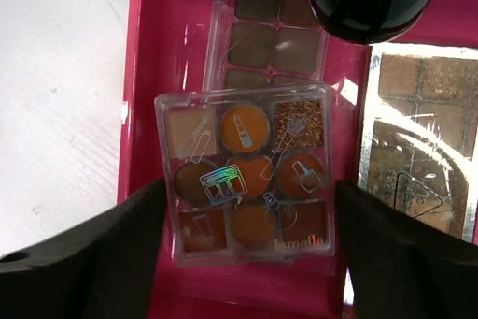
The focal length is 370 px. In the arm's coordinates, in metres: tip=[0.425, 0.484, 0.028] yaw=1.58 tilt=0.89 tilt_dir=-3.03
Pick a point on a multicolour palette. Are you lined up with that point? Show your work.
Multicolour palette: at (246, 153)
Going straight down, the gripper lands at: (248, 191)
Error right in the image ≈ 0.000 m
Error up in the image ≈ 0.015 m
Image right, in the arm's axes = (cos(yaw), sin(yaw)) = (cos(1.58), sin(1.58)) = (-0.009, 1.000)
Image up, in the arm's axes = (-sin(yaw), cos(yaw)) = (-1.000, -0.009)
Move = error right × image right + error up × image up = 0.000 × (-0.009, 1.000) + 0.015 × (-1.000, -0.009) = (-0.015, 0.000) m
New position = tip + move = (0.425, 0.484) + (-0.015, 0.000) = (0.410, 0.484) m
Length of the move = √((-0.015)² + 0.000²) = 0.015 m
Lined up (within 0.02 m)? 0.015 < 0.02, so yes
